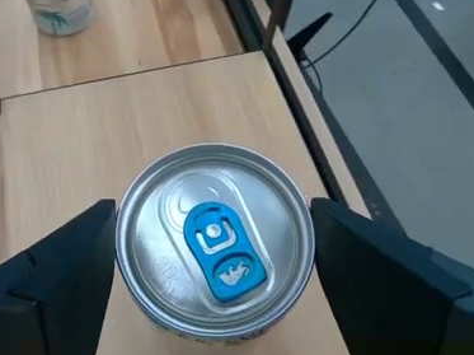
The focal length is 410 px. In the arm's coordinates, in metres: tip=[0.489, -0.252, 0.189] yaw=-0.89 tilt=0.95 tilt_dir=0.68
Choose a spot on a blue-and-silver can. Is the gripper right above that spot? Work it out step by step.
Blue-and-silver can: at (215, 248)
Spot straight below the gripper: (219, 214)
Gap right in the image: about -0.002 m
Gap up in the image: about -0.009 m
Image right, in the arm's axes = (cos(yaw), sin(yaw)) = (cos(-0.89), sin(-0.89)) = (0.629, -0.777)
Image up, in the arm's axes = (-sin(yaw), cos(yaw)) = (0.777, 0.629)
Move = gap right * image right + gap up * image up = -0.002 * (0.629, -0.777) + (-0.009) * (0.777, 0.629) = (-0.008, -0.004) m
New position = tip + move = (0.489, -0.252) + (-0.008, -0.004) = (0.481, -0.256) m
Length of the move = sqrt((-0.008)^2 + (-0.004)^2) = 0.009 m
Lined up (within 0.02 m)? 0.009 < 0.02, so yes
